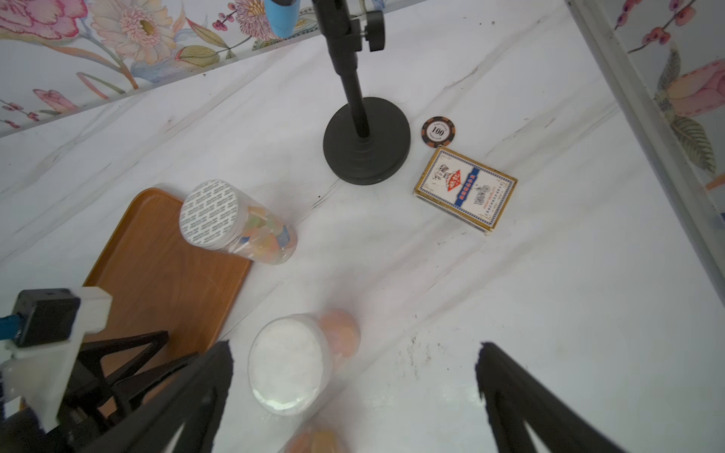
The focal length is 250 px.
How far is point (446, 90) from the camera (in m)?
0.324
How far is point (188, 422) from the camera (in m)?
0.079
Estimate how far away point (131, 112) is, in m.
0.438
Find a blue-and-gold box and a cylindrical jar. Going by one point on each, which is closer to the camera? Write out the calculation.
Blue-and-gold box: at (465, 188), depth ~ 26.8 cm
Cylindrical jar: at (210, 213), depth ~ 20.3 cm
Comparison: 20.3 < 26.8
Answer: cylindrical jar
